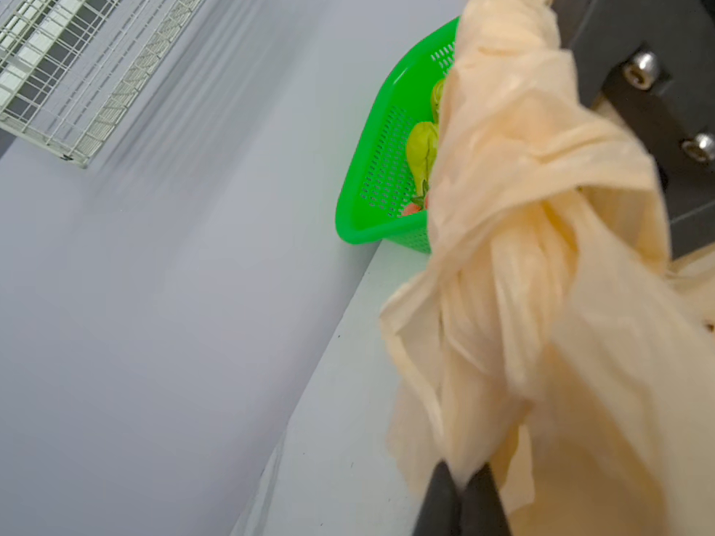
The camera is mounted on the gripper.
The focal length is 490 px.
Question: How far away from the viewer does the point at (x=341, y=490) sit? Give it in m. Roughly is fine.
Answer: 0.51

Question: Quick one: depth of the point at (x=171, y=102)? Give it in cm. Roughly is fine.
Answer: 53

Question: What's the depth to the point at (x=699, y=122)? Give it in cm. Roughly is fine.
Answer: 8

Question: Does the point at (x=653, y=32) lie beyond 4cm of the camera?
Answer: Yep

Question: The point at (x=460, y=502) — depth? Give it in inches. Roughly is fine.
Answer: 3

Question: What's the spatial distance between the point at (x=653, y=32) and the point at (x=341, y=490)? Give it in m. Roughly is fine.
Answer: 0.49

